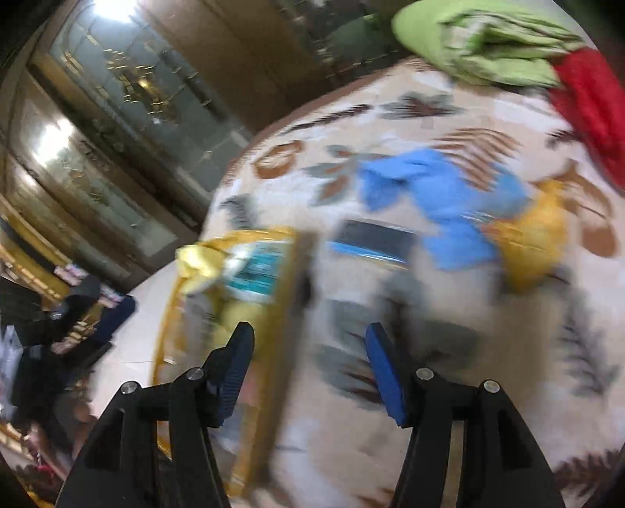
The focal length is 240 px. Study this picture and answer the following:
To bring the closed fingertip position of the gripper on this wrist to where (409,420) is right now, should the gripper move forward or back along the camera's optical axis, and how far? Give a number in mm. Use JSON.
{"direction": "back", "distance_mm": 67}

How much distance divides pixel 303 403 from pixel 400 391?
0.483ft

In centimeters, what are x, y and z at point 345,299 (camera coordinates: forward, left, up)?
(22.5, -3.4, -3.3)

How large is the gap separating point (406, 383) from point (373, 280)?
0.496ft

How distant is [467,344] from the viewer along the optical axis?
148 mm

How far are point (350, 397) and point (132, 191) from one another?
4.655 feet

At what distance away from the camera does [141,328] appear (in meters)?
1.46

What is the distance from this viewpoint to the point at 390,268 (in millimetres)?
217

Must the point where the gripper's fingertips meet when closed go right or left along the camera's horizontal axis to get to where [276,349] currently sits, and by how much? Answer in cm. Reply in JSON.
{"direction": "left", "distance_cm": 3.1}

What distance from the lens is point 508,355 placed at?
124 millimetres

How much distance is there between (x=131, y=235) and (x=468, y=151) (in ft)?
5.94

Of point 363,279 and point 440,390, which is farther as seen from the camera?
point 363,279

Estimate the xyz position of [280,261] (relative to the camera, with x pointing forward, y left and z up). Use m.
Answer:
(0.237, 0.029, 0.004)

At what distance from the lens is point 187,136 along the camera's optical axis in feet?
3.00

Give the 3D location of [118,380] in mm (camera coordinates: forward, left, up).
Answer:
(1362, 1592, -956)

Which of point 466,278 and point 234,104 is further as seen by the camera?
point 234,104

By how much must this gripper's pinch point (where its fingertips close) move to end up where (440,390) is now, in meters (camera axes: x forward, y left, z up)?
(-0.064, -0.044, -0.006)

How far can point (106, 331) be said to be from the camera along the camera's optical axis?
0.15 meters

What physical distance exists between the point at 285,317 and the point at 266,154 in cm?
39.2

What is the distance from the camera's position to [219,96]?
2.555ft

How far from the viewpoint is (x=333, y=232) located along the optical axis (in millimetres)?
272

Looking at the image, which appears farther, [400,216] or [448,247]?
[400,216]

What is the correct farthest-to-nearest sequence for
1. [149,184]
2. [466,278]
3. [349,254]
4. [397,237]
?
[149,184]
[349,254]
[397,237]
[466,278]

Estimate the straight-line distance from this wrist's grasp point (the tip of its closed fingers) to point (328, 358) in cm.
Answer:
8.7

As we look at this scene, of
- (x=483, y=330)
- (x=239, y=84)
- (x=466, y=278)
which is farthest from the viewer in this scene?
(x=239, y=84)

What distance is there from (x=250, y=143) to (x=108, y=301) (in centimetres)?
221.3

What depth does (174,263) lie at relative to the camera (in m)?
1.57
